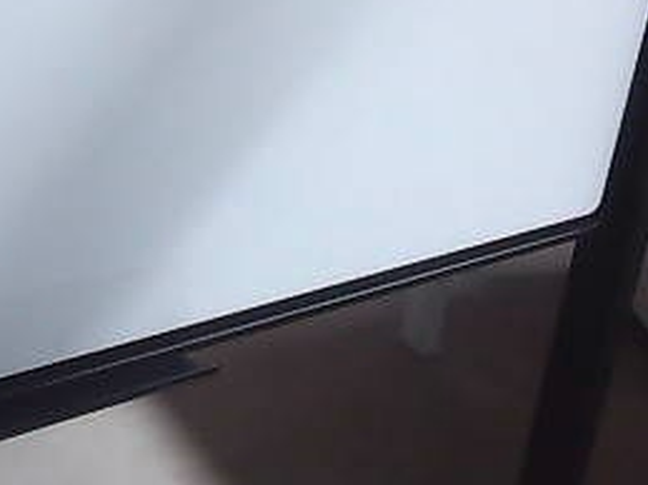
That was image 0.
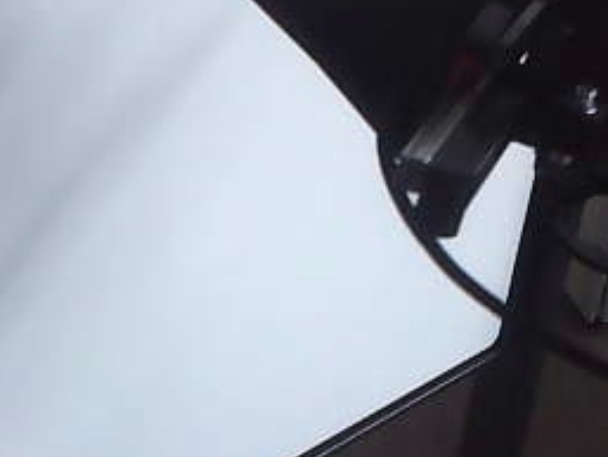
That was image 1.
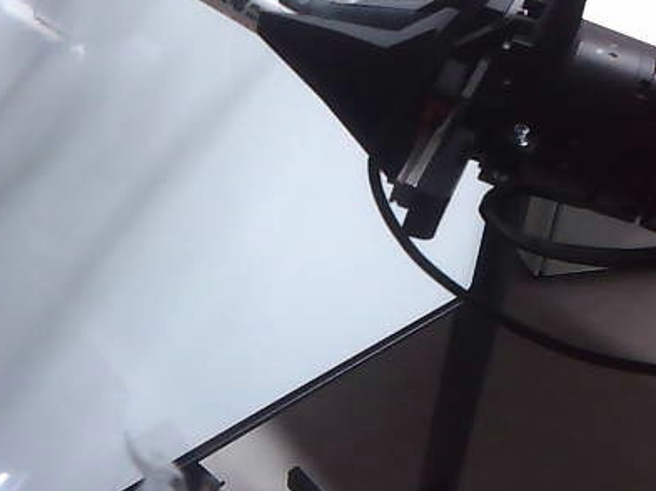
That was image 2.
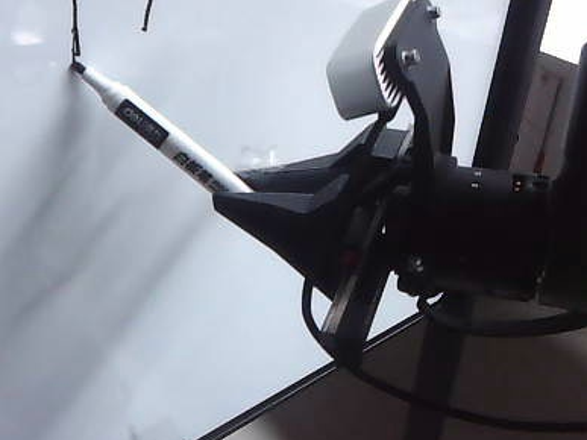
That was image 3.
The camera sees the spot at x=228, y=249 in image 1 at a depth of 19.9 in.
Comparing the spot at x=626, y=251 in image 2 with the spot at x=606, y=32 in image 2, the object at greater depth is the spot at x=606, y=32 in image 2.
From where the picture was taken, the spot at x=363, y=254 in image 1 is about 22.9 in away.
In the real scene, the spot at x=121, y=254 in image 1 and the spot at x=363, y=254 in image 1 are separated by 6.6 in, point to point.
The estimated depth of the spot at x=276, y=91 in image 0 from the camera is 21.2 in.
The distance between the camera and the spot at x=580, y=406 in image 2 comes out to 60.7 in.
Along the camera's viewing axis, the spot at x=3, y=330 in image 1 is 17.0 in out.
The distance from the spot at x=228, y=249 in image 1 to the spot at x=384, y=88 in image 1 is 8.9 in.
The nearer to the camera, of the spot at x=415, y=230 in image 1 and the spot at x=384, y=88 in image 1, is the spot at x=415, y=230 in image 1.
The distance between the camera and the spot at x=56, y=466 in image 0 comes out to 60.0 in.
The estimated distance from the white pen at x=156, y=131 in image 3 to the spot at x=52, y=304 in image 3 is 5.5 in.
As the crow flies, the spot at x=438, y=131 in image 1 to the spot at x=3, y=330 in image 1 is 9.8 in.
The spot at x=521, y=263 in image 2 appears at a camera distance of 74.9 in.
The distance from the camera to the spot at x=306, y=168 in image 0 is 22.5 in.
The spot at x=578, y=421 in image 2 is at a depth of 59.4 in.
